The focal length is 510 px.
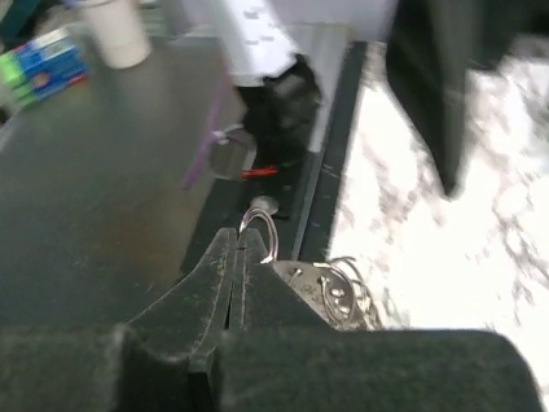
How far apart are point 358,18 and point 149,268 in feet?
1.681

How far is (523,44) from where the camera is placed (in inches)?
9.21

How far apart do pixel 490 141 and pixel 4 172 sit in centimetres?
66.9

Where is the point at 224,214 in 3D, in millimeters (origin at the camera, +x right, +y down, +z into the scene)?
(-61, 10, 623)

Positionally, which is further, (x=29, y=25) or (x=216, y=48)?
(x=29, y=25)

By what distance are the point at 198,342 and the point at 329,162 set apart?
0.592 metres

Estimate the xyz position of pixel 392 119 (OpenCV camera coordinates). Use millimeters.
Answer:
(159, -116, 680)

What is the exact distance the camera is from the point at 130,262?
600 millimetres

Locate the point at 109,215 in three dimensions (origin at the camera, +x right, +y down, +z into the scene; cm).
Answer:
(-21.2, 1.2, 64.8)

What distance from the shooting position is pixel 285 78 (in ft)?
1.771

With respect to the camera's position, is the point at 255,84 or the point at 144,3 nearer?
the point at 255,84

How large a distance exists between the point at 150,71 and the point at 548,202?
0.606 metres

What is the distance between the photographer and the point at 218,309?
88 millimetres

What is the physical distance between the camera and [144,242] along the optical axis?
0.615 metres

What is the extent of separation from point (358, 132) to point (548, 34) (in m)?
0.443

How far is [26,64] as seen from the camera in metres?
0.768

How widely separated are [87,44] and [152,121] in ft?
0.880

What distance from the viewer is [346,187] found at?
62.5 cm

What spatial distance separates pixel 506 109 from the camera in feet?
2.171

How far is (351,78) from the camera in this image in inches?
29.37

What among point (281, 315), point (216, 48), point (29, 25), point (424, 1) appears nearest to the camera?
point (281, 315)

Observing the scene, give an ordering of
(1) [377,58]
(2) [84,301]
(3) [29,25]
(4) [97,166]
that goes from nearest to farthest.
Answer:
1. (2) [84,301]
2. (4) [97,166]
3. (1) [377,58]
4. (3) [29,25]
